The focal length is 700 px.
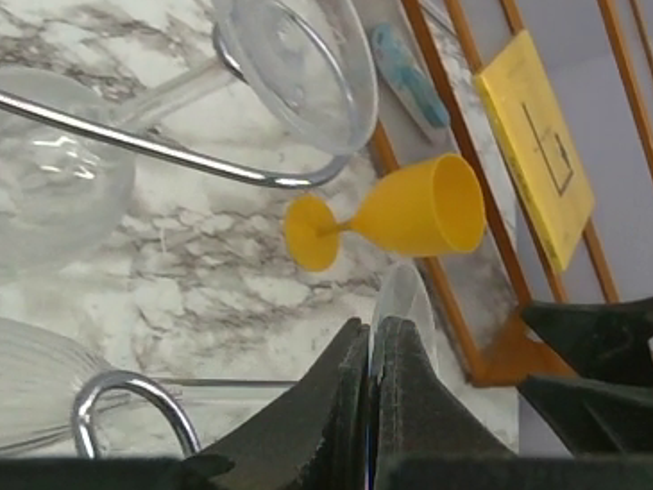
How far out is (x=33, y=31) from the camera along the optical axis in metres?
0.506

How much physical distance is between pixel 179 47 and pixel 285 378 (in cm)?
29.4

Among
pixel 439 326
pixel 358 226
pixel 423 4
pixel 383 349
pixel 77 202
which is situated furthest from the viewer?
pixel 423 4

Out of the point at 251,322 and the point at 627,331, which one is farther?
the point at 251,322

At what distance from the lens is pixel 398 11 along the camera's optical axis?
0.839 m

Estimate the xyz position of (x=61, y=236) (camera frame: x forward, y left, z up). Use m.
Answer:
(0.498, 0.177, 0.005)

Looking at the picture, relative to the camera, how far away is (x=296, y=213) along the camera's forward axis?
2.175ft

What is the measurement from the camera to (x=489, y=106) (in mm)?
630

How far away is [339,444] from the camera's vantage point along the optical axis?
0.278ft

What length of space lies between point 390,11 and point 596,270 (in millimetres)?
395

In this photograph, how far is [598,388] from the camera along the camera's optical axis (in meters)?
0.369

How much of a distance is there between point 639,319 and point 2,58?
1.500 feet

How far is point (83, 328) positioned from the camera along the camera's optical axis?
49.8cm

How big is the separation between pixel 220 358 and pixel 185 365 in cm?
3.5

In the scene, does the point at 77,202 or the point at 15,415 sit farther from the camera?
the point at 77,202

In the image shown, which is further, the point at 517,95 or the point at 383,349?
the point at 517,95

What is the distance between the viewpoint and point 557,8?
36.60 inches

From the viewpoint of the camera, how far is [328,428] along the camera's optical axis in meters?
0.087

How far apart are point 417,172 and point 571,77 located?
0.616 metres

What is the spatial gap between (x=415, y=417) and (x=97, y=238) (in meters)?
0.461

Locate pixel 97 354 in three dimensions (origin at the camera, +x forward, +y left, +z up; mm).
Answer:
(502, 155, -75)

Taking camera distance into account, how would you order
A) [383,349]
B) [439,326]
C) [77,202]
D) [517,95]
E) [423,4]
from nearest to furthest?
[383,349]
[77,202]
[517,95]
[439,326]
[423,4]

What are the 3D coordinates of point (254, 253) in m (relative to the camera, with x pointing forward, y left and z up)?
(0.621, 0.060, -0.007)
